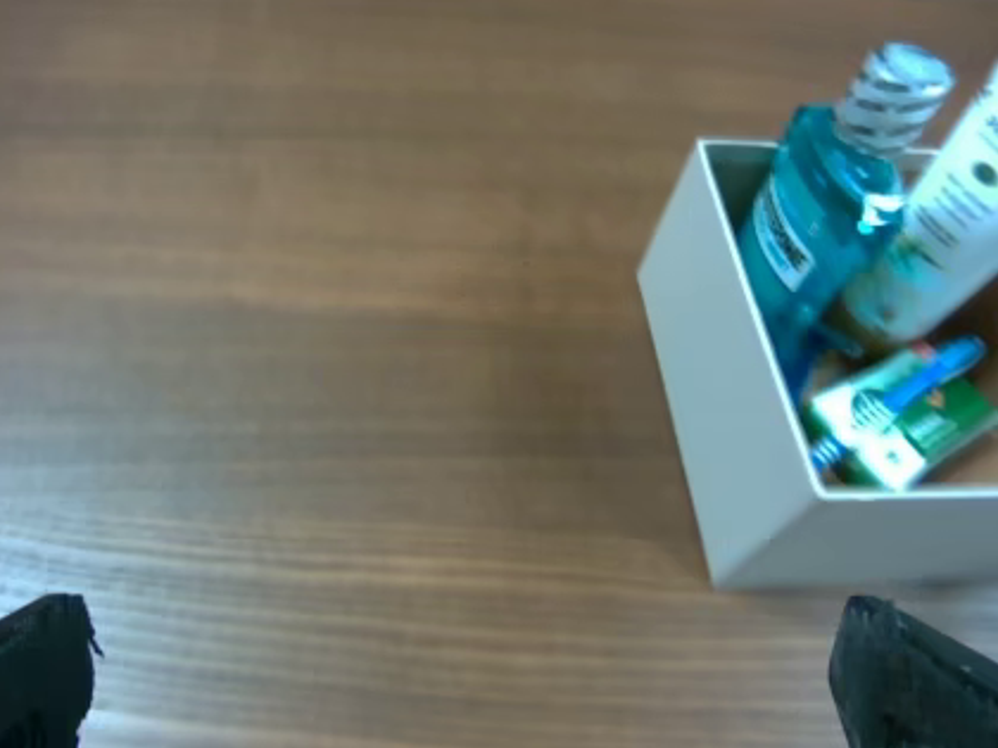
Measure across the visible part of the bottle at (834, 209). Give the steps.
True size ≈ 6.1 cm
Edges: (768, 180), (894, 237)
Size in pixels = √((894 − 768)² + (237 − 180)²) = 138 px
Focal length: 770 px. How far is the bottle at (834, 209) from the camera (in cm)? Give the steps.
Depth = focal length × true size ÷ size in pixels = 770 × 6.1 ÷ 138 = 34.0 cm
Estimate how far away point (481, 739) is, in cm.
30.5
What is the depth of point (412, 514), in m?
0.35
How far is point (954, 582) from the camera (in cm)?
36.1
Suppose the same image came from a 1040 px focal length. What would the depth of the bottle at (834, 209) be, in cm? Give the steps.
Depth = focal length × true size ÷ size in pixels = 1040 × 6.1 ÷ 138 = 46.0 cm
